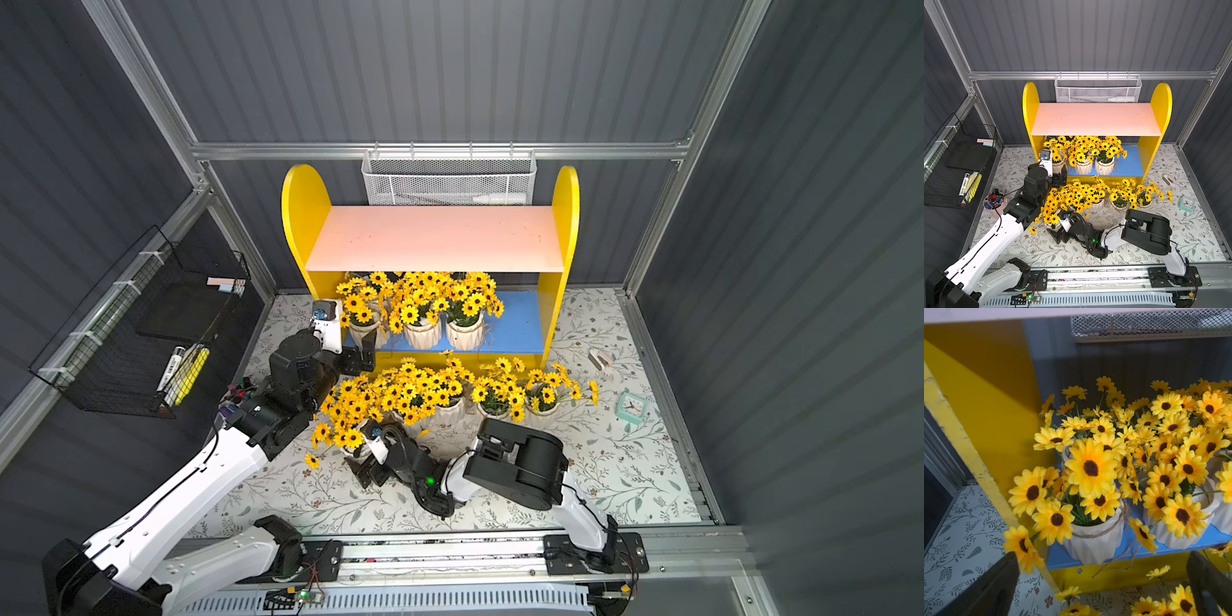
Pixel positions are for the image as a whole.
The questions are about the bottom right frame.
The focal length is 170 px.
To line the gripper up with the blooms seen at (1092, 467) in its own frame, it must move 3.1 centimetres up.
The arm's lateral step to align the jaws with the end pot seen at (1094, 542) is 0.8 centimetres to the left.
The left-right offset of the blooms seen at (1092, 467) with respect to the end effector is 0.7 centimetres to the left.
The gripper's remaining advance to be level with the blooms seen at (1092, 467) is 4.2 centimetres.
